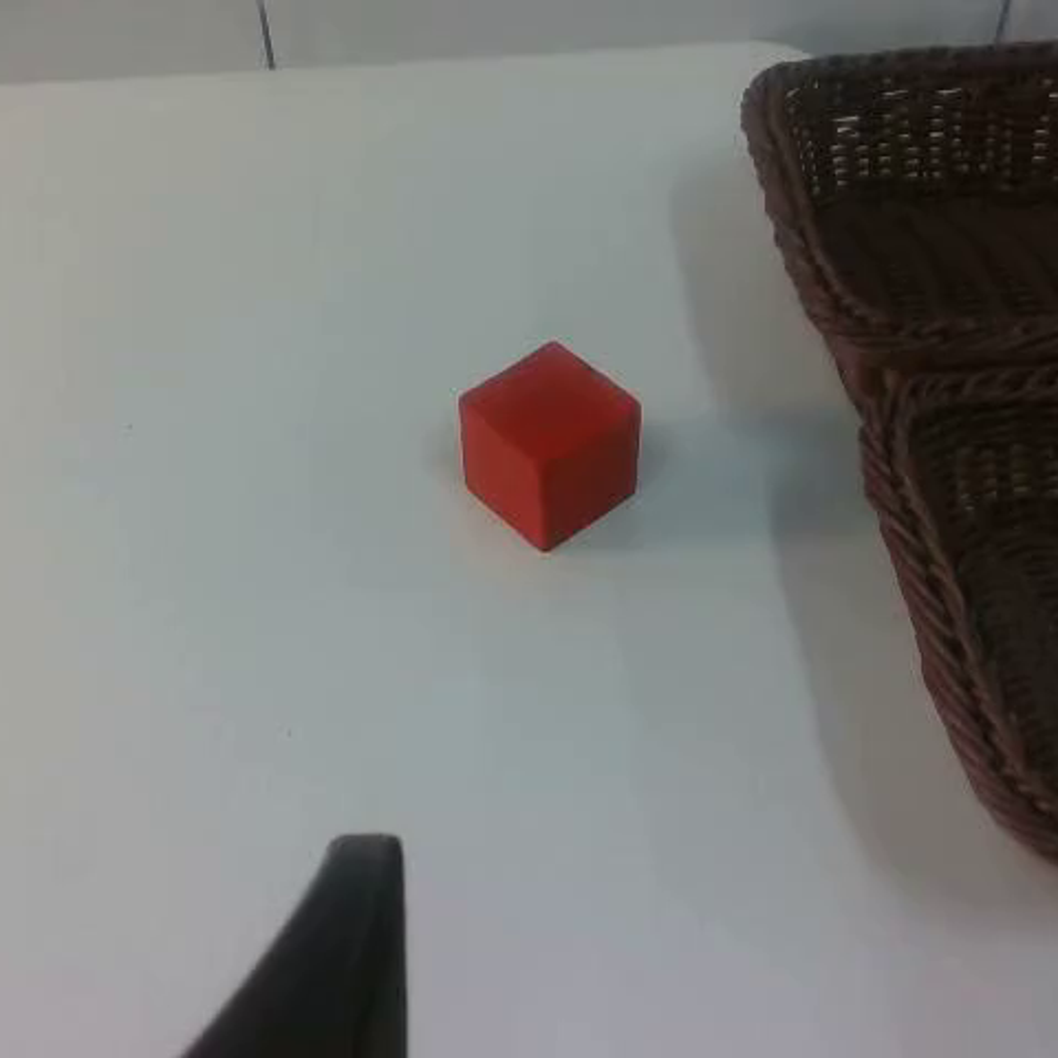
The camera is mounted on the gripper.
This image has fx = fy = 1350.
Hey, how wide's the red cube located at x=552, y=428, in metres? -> That'd be about 0.072 metres.
